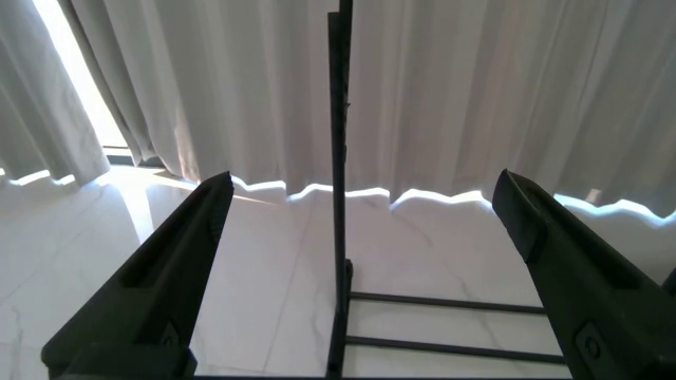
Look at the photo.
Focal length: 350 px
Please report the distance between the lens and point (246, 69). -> Around 120 centimetres
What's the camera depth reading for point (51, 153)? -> Around 142 centimetres
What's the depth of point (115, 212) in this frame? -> Around 130 centimetres
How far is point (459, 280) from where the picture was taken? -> Around 104 centimetres
